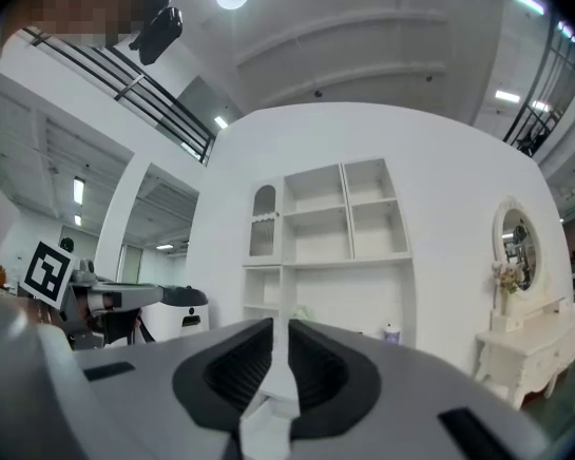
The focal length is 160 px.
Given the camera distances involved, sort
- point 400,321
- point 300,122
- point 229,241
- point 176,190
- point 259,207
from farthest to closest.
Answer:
point 176,190 > point 300,122 > point 229,241 > point 259,207 > point 400,321

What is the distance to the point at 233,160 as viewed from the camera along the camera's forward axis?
193.9 centimetres

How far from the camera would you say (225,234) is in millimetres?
1529

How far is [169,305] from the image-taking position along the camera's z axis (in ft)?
2.688

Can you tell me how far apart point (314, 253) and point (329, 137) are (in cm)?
113.3

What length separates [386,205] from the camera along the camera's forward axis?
2.757 ft

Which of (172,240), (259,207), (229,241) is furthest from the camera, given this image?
(172,240)

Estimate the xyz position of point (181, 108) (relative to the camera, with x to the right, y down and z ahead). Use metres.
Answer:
(-1.783, -2.160, 2.063)

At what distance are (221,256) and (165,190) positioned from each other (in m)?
1.638

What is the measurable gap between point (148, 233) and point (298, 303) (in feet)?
16.713

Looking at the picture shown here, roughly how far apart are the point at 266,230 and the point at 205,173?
1834mm

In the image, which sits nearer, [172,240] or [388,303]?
[388,303]

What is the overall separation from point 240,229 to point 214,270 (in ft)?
1.594

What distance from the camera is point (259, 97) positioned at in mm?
4189

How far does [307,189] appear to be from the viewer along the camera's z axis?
1270 mm

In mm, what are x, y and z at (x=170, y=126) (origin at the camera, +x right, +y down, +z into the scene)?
(-1870, -1738, 1968)

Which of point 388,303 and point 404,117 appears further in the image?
point 404,117

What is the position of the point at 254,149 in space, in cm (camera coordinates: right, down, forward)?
(-39.4, -100.5, 183.8)

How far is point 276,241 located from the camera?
96.3 centimetres

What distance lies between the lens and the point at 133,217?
2.837 m

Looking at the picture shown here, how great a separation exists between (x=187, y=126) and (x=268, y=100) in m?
3.343

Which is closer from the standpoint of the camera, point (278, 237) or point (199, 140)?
point (278, 237)

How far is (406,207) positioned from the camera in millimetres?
951
